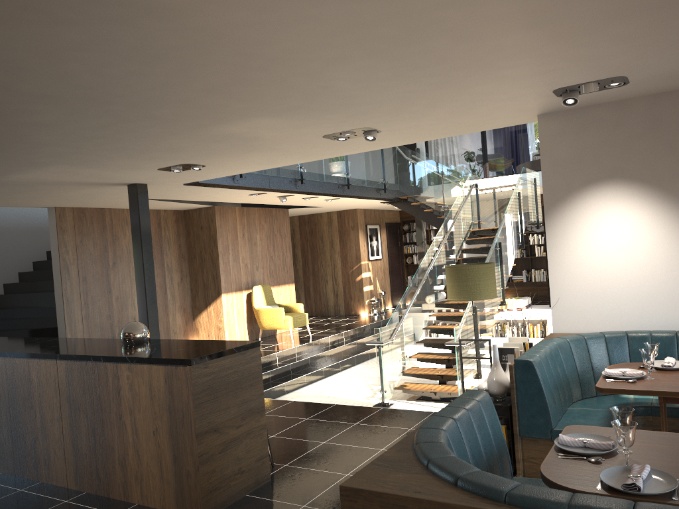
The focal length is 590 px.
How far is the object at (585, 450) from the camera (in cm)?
266.5
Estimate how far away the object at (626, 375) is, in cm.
391.8
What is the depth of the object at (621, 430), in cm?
259.1
